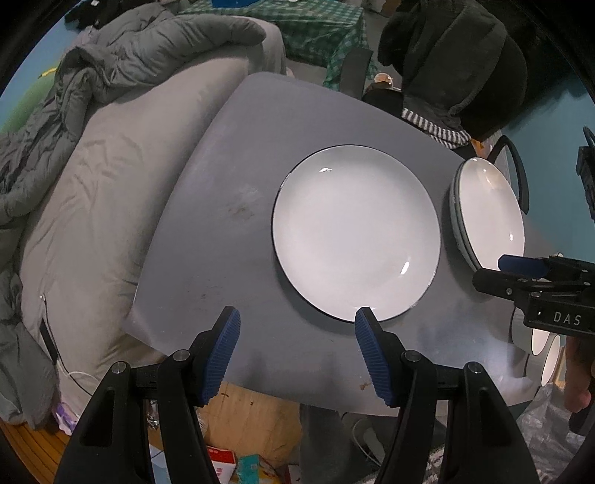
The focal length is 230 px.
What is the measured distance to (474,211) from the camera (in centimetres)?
24.5

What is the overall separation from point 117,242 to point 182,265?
1.322 feet

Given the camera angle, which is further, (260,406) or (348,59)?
(260,406)

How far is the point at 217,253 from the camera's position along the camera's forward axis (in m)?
0.219

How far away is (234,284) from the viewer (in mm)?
216

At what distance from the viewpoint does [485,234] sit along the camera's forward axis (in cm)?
24.3

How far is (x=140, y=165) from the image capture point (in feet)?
1.541

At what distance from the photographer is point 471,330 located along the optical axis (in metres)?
0.232

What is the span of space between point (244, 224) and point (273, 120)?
135mm

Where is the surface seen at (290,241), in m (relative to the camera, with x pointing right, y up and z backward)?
(-0.007, 0.001, -0.209)

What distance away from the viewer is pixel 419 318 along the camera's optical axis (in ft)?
0.748

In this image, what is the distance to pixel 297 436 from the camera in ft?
2.620

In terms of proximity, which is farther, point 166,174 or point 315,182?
point 166,174

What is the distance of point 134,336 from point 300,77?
4.585 feet

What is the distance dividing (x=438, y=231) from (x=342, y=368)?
0.177m

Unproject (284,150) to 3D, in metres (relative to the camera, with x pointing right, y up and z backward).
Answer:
(-0.014, 0.104, -0.244)

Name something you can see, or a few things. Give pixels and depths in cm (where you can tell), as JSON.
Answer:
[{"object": "rumpled grey duvet", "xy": [110, 74]}, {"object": "grey table", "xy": [237, 155], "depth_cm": 23.8}]

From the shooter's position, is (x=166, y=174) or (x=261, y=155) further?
(x=166, y=174)
